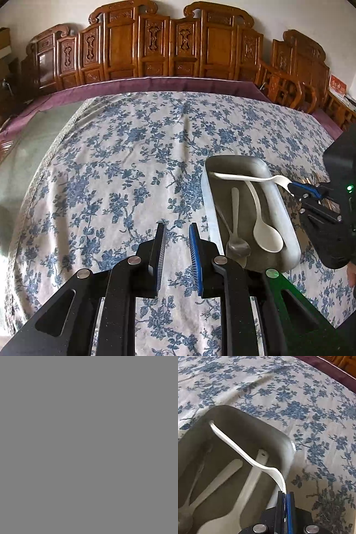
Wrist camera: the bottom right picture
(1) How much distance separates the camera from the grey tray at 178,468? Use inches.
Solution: 6.7 inches
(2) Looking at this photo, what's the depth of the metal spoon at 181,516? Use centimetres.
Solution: 14.9 centimetres
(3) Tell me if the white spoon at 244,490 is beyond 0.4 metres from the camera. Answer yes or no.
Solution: no
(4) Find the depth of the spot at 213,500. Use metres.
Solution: 0.176 metres
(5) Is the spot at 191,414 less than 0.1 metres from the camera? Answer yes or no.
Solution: no
